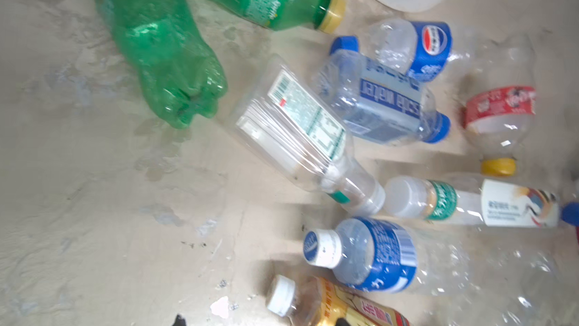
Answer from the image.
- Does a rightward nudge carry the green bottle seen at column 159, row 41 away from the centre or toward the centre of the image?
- Toward the centre
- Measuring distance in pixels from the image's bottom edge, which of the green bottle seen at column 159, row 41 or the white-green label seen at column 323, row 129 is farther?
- The green bottle
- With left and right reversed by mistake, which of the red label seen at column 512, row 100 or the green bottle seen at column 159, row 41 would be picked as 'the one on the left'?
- The red label
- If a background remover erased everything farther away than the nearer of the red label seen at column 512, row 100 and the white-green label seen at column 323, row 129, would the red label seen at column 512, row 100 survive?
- No
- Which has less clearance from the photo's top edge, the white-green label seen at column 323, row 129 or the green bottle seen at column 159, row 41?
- The green bottle
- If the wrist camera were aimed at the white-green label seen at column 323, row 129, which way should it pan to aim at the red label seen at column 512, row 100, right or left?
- Right
